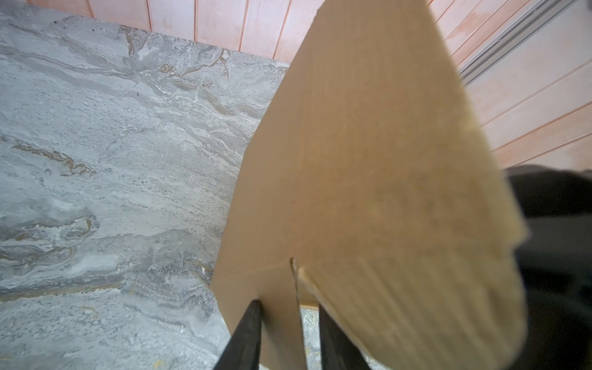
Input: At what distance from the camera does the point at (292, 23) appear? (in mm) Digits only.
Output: 381
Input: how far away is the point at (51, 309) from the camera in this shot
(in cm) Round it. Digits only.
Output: 18
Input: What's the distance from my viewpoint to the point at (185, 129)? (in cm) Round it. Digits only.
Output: 29
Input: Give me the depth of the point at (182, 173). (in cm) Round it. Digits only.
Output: 26
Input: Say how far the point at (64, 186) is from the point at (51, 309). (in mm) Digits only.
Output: 109
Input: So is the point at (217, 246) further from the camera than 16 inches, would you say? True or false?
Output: false
